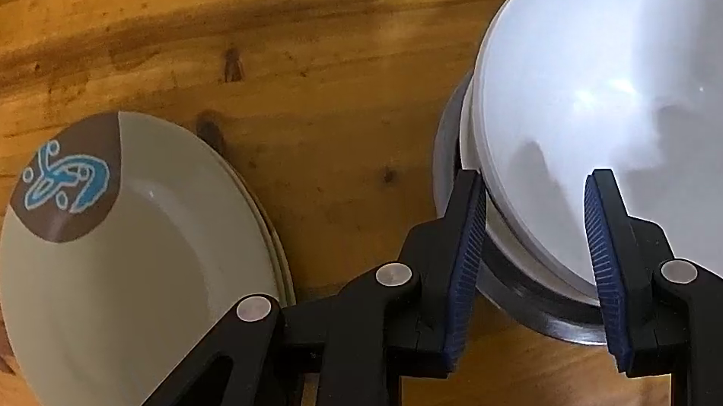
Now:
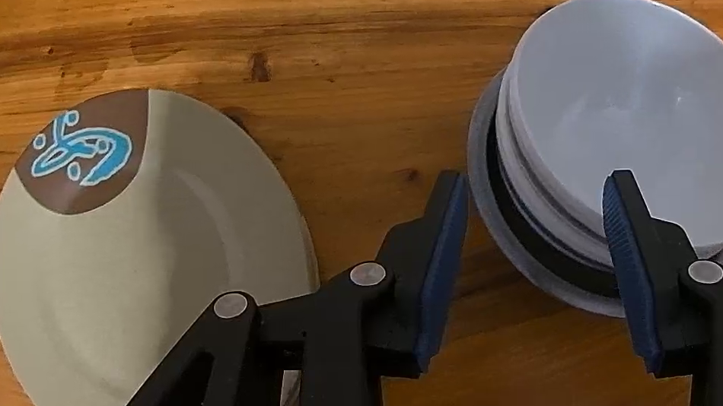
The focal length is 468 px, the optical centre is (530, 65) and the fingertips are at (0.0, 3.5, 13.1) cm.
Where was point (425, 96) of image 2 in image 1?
[405, 85]
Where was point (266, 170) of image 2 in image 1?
[232, 193]
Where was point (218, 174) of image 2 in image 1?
[188, 198]
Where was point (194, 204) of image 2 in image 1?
[170, 227]
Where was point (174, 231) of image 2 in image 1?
[156, 255]
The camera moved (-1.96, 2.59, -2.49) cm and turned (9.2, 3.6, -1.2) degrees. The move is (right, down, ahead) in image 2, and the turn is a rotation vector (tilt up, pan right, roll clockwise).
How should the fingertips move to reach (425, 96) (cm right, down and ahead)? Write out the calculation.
Match in image 1: (405, 85)
Lens distortion: small
With the camera's turn undone = (405, 85) rotated by (-9.2, -3.6, 1.2) degrees = (369, 160)
Disparity in y = 160 - 96 = 64 px
Pixels from centre = 160 - 65 = 95 px
Depth = (focal length · move down - pixels from centre · move ahead) / disparity = (468 · 2.59 - 95 · (-2.49)) / 64 = (1212.12 - (-236.55)) / 64 = 1448.67 / 64 = 22.6 cm
Right of the camera = (x - centre x) · depth / focal length = (425 - 530) · 22.6 / 468 = -5.1 cm
Down from the camera = (y - centre y) · depth / focal length = (96 - 65) · 22.6 / 468 = 1.5 cm
Offset = (right, down, depth) - fingertips = (-5.1, 1.5, 22.6) - (0.0, 3.5, 13.1) = (-5.1, -2.0, 9.5) cm
Between the fingers? no
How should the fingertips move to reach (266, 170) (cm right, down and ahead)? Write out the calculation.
Match in image 1: (232, 193)
Lens distortion: too large to triangulate
Estimated depth ≈ 14.8 cm
Right of the camera ≈ -9.6 cm
Down from the camera ≈ 3.9 cm
Offset = (right, down, depth) - fingertips = (-9.6, 3.9, 14.8) - (0.0, 3.5, 13.1) = (-9.6, 0.4, 1.7) cm
Between the fingers? no
